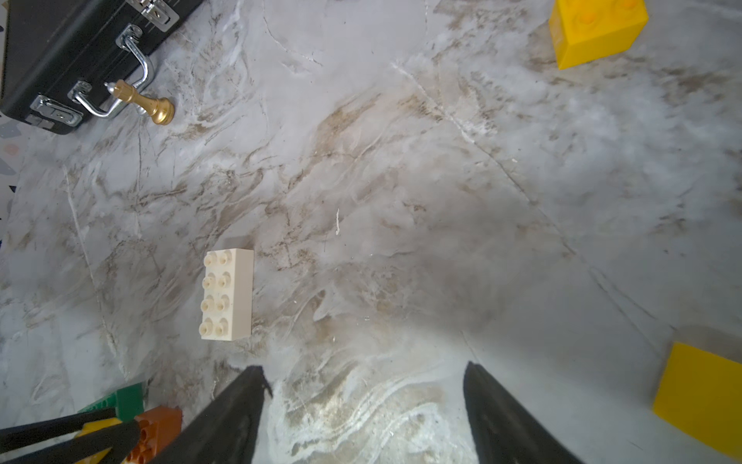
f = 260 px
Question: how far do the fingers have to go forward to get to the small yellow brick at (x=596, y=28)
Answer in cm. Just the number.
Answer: 9.8

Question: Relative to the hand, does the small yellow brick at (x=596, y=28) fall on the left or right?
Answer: right

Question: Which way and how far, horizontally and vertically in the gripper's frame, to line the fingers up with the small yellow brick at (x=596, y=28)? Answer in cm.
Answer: 11.5 to the right, then 11.5 up

